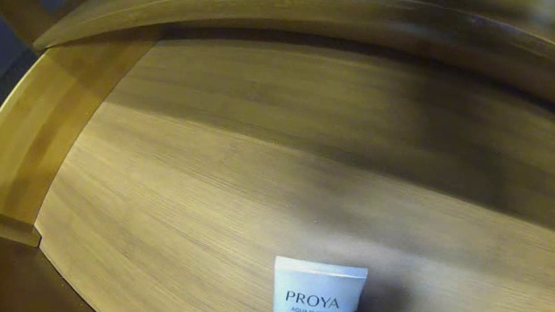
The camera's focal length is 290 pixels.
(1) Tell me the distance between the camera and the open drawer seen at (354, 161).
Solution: 179 millimeters
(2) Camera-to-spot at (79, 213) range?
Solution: 212 millimeters
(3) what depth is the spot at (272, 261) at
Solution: 157 millimeters
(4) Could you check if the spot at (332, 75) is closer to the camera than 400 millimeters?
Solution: yes
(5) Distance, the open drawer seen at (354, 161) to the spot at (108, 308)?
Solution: 213 millimeters
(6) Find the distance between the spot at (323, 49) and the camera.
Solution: 241 millimeters
